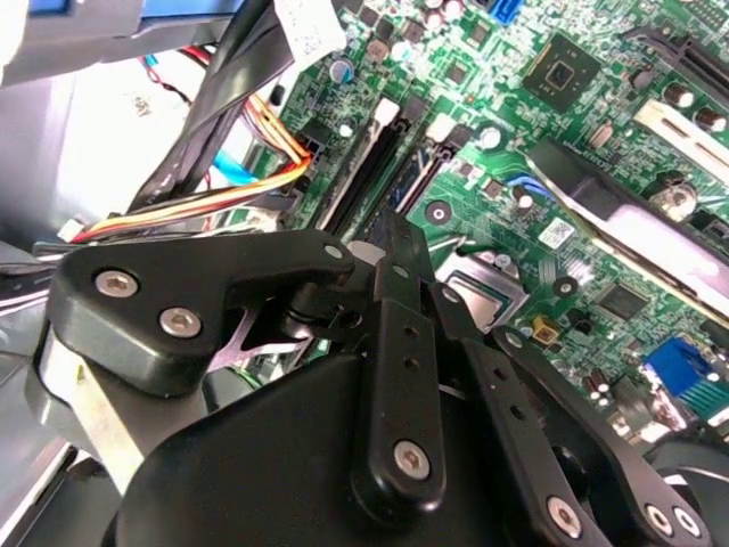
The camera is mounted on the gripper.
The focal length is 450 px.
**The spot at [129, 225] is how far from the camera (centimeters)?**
Roughly 15.5 centimeters.

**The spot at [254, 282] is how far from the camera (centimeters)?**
Roughly 9.6 centimeters.

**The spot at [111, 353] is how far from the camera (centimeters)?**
Roughly 7.0 centimeters.

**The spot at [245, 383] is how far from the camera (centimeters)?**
Roughly 26.3 centimeters.

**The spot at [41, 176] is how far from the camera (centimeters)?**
Roughly 22.2 centimeters.

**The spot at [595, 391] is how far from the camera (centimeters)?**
Roughly 24.2 centimeters.

